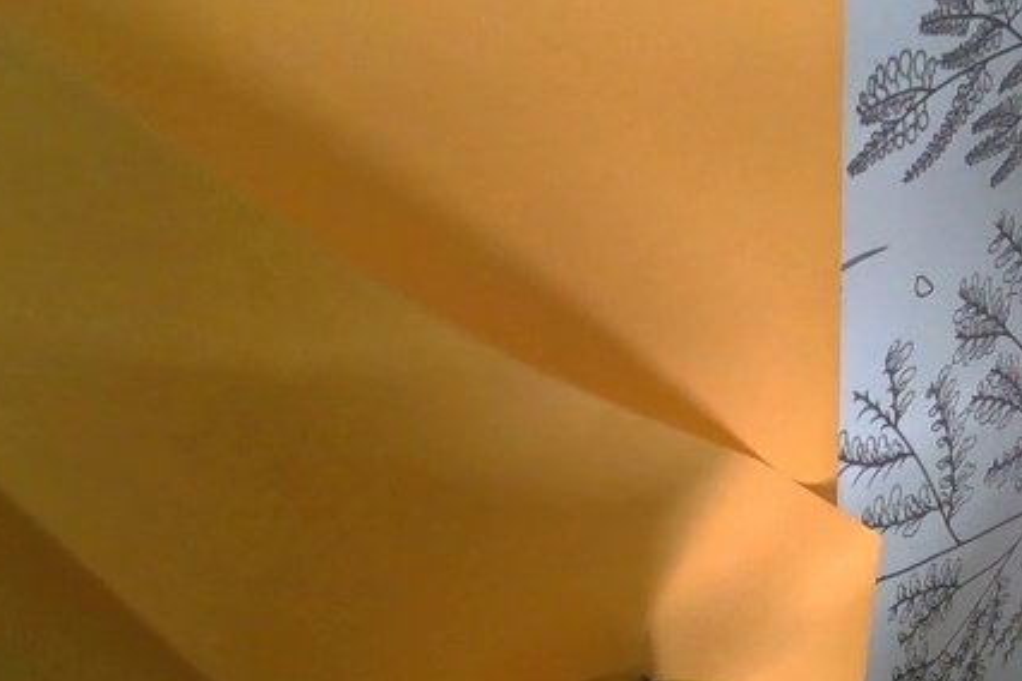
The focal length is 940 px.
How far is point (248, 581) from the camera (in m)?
0.06
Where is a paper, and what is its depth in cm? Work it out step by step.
Location: (382, 526)
Edge pixels: (171, 643), (382, 286)
Span in pixels = √((382 − 171)² + (643 − 286)²) = 415 px
Actual span ≈ 2.7 cm
Distance = focal length × actual span / span in pixels = 940 × 2.7 / 415 = 6.1 cm
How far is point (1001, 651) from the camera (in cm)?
16.2
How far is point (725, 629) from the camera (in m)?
0.10
